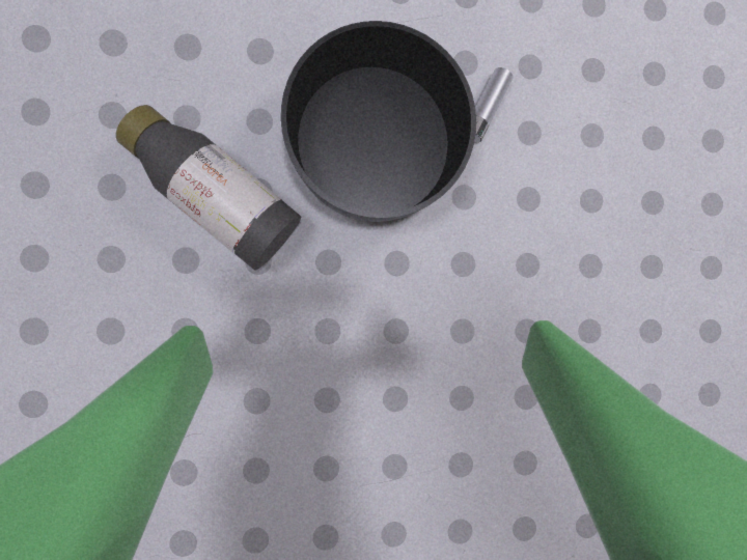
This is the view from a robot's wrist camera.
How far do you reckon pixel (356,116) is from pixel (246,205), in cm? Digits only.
10.2
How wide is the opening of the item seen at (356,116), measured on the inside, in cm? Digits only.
10.9
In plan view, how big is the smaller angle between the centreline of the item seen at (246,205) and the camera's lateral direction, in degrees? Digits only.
40
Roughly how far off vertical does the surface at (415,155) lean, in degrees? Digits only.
90
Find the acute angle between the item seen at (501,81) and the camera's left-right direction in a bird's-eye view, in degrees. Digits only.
63
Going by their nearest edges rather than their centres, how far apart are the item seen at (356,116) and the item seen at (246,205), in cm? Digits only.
1.6
